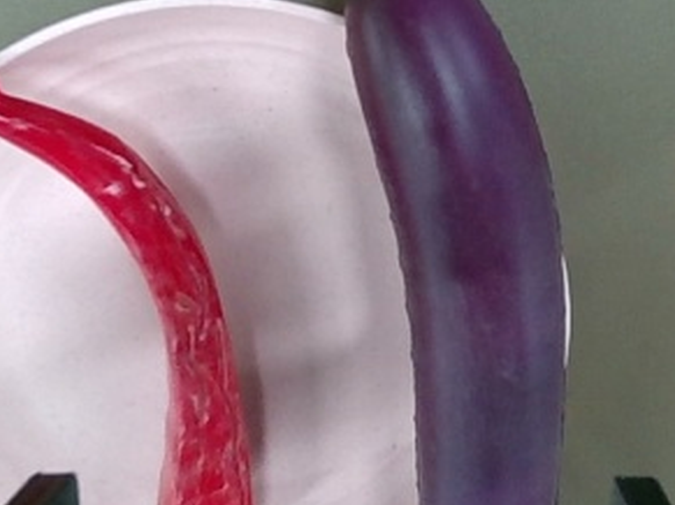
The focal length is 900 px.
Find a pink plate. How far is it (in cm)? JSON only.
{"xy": [8, 311], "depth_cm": 26.0}
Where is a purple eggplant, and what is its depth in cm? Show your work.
Position in the image: (469, 288)
Edge pixels: (408, 327), (570, 309)
Span in pixels = sqrt((570 - 408)^2 + (327 - 309)^2) = 163 px
True span: about 4.2 cm
Depth = focal length * true span / span in pixels = 900 * 4.2 / 163 = 23.2 cm
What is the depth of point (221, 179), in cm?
26.2
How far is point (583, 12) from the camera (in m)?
0.271
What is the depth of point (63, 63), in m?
0.239
